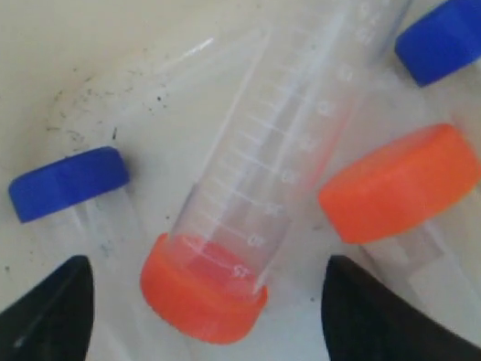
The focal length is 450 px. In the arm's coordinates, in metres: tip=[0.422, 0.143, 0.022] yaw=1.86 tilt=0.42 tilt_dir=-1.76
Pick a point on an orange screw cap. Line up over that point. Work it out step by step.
Orange screw cap: pixel (204, 298)
Going straight down, the gripper lands at: (211, 287)
Offset right in the picture ≈ 0.002 m
Offset up in the picture ≈ 0.002 m
Picture right, in the arm's axes = (cos(yaw), sin(yaw)) = (cos(1.86), sin(1.86)) = (-0.285, 0.958)
Picture up, in the arm's axes = (-sin(yaw), cos(yaw)) = (-0.958, -0.285)
Move = offset right × picture right + offset up × picture up = 0.002 × (-0.285, 0.958) + 0.002 × (-0.958, -0.285) = (-0.002, 0.001) m
Goal = tip + move = (0.422, 0.143) + (-0.002, 0.001) = (0.420, 0.144) m
Distance to move = √((-0.002)² + 0.001²) = 0.002 m
Already lined up (within 0.02 m)? 0.002 < 0.02, so yes
